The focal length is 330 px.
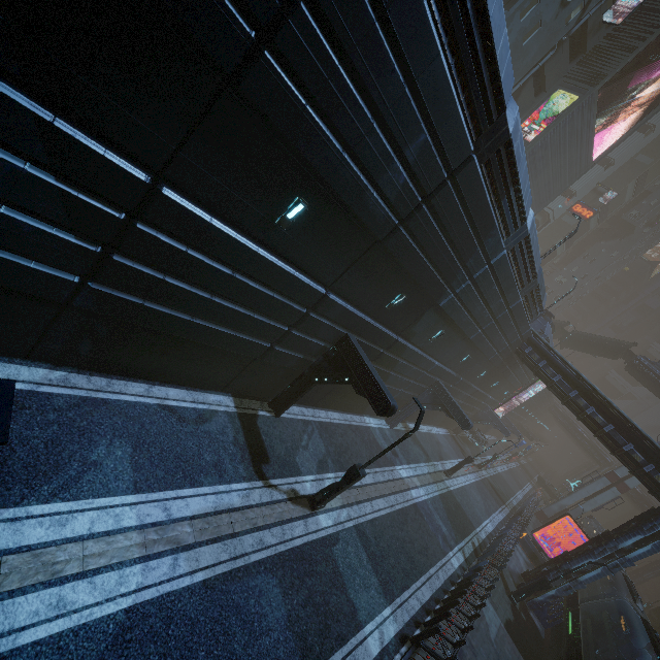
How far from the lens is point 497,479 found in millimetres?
38750

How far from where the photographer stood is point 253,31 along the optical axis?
5.56m

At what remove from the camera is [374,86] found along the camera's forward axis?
6984 mm

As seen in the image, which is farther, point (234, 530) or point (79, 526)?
point (234, 530)

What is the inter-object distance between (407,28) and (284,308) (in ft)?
24.4

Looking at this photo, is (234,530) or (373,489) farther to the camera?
(373,489)

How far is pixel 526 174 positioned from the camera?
499 inches

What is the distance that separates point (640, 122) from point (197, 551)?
45.7 m

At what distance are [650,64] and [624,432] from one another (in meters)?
60.7

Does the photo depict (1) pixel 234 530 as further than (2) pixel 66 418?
Yes

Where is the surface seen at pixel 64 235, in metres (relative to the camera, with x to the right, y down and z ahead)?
(-5.25, -1.87, 6.52)

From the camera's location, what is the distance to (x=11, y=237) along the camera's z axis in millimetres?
6145

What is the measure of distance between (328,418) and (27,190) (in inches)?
603

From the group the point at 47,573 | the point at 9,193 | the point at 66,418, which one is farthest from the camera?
the point at 66,418

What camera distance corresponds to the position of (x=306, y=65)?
244 inches

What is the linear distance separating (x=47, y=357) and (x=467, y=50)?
1283cm

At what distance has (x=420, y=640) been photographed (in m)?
11.4

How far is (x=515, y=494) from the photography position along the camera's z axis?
1580 inches

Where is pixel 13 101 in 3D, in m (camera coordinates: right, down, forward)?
(-4.71, -3.40, 4.92)

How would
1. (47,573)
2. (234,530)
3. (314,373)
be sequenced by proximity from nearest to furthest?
(47,573)
(234,530)
(314,373)

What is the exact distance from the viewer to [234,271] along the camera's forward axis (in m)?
8.98

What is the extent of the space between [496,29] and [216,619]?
50.5 feet

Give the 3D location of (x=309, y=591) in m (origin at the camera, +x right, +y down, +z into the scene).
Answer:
(-0.61, 7.88, 9.95)
